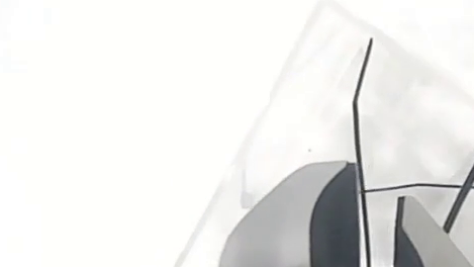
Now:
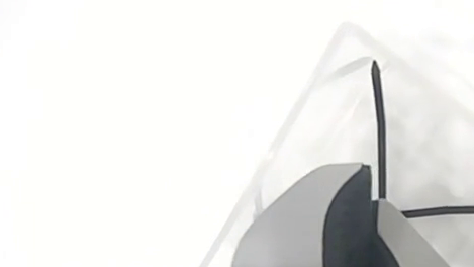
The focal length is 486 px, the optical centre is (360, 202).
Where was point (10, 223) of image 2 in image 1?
out of view
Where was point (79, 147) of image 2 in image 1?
[65, 140]
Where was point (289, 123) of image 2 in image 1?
[269, 104]
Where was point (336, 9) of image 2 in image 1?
out of view
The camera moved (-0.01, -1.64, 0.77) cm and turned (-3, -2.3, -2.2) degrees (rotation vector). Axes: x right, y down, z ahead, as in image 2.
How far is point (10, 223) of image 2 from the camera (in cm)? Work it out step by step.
Match in image 1: out of view, so can't triangulate
Depth ≈ 19.6 cm
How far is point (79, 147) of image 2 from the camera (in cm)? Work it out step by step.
Match in image 1: (65, 140)
Lens distortion: too large to triangulate
Depth ≈ 17.3 cm
